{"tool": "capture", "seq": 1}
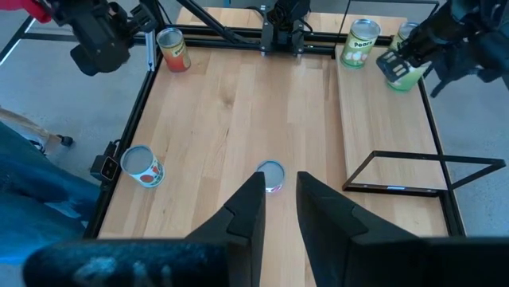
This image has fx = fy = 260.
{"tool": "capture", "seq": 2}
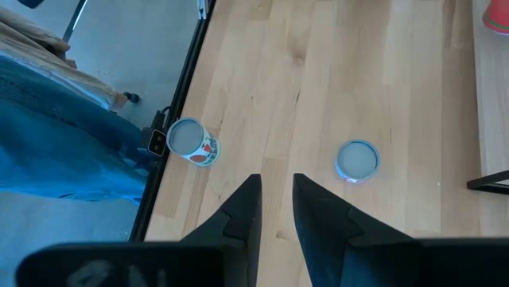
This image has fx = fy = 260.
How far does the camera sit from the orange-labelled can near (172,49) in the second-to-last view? around 0.669 m
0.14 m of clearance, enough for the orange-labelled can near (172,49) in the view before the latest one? yes
